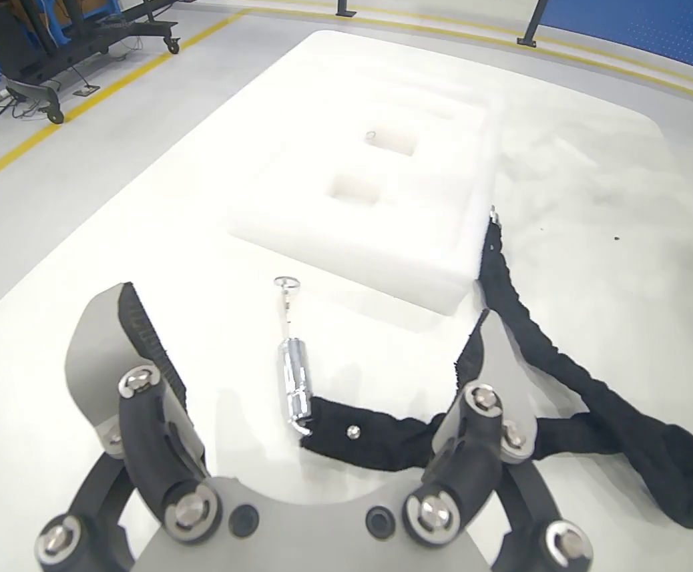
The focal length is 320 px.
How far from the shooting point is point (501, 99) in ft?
1.272

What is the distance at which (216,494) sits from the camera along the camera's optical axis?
5.8cm

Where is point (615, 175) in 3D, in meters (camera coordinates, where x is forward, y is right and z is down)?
(0.408, 0.330, -0.136)

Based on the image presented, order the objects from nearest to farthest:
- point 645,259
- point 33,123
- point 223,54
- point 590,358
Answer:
point 590,358, point 645,259, point 33,123, point 223,54

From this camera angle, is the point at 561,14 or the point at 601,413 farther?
the point at 561,14

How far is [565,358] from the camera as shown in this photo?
219 millimetres

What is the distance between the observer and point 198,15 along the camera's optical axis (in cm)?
248.3

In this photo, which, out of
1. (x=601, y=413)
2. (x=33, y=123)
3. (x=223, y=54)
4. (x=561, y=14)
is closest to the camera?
(x=601, y=413)

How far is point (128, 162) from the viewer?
1259mm

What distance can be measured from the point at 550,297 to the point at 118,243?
1.192 ft

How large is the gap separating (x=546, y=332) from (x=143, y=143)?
5.463 feet

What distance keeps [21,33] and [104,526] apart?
2.462 metres

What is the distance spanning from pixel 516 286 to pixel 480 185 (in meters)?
0.092

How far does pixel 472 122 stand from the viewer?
363 millimetres

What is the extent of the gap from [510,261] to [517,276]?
0.054ft

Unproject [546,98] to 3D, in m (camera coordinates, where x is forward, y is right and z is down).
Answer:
(0.515, 0.311, -0.291)

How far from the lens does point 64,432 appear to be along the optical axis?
0.163 m

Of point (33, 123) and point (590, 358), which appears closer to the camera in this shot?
point (590, 358)

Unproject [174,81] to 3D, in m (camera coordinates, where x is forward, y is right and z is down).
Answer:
(1.730, -0.978, -1.178)

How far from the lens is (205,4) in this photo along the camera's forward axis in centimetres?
266.0

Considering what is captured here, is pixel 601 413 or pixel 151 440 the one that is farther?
pixel 601 413

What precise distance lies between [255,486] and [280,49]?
101.54 inches

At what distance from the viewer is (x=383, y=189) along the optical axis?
11.04 inches
